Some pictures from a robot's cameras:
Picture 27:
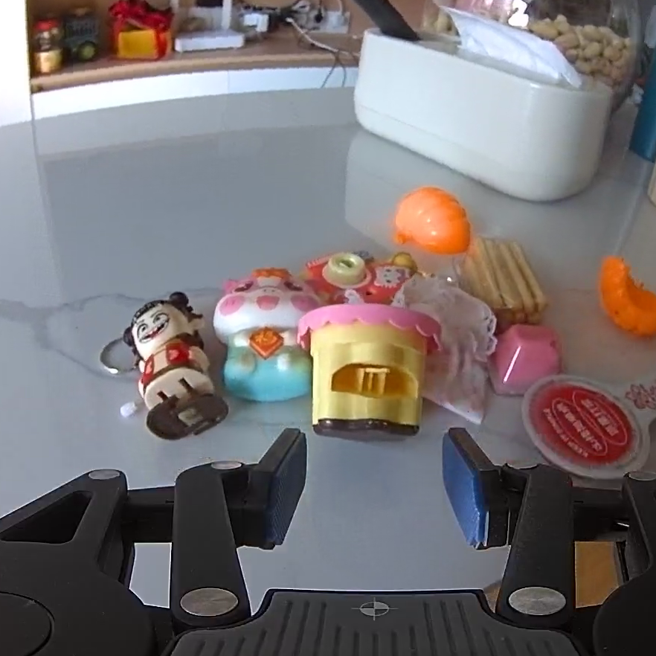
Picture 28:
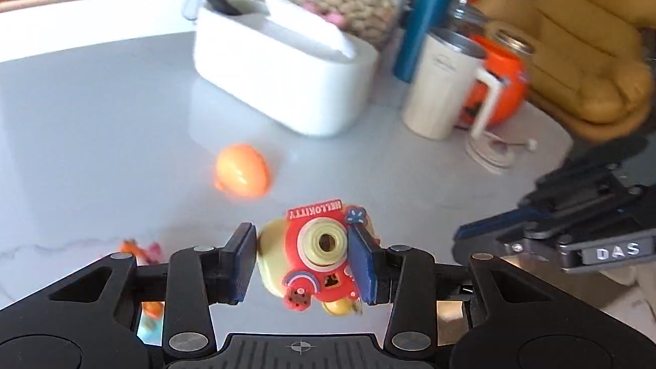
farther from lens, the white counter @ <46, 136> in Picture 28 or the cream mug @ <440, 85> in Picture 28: cream mug
